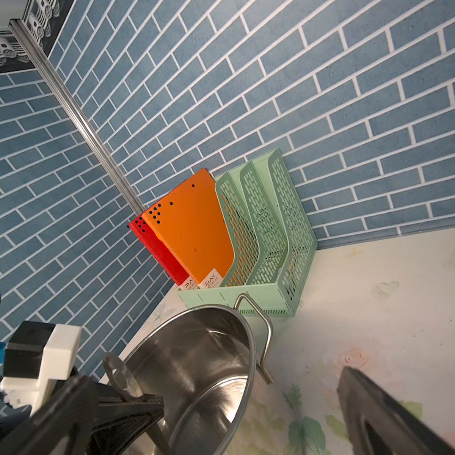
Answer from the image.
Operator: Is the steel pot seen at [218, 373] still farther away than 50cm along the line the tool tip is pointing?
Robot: no
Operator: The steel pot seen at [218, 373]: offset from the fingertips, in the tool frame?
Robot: right: 1.3cm, then down: 34.5cm, then forward: 26.1cm
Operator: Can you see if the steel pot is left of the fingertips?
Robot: no
